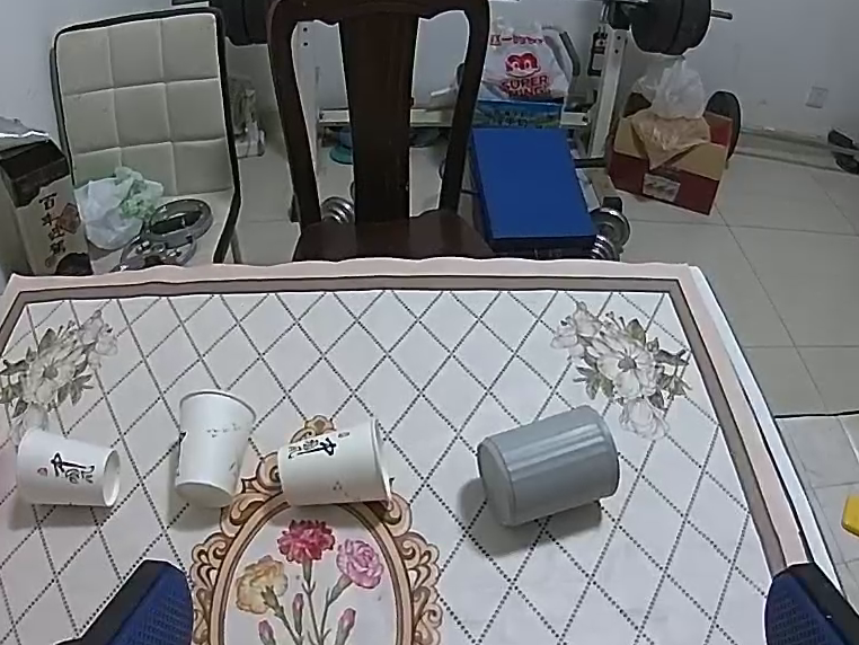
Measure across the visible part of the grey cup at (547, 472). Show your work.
True span ≈ 8.1 cm
Endpoints: (532, 422), (561, 513)
Apparent span = √((561 − 532)² + (513 − 422)²) = 96 px
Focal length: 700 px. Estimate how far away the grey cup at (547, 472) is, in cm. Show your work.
Distance = focal length × true span ÷ apparent span = 700 × 8.1 ÷ 96 = 59.1 cm
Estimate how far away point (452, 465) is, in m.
0.645
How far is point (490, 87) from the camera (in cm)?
211.4
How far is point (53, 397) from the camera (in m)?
0.656
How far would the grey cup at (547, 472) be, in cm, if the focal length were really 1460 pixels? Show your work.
Distance = focal length × true span ÷ apparent span = 1460 × 8.1 ÷ 96 = 123.2 cm
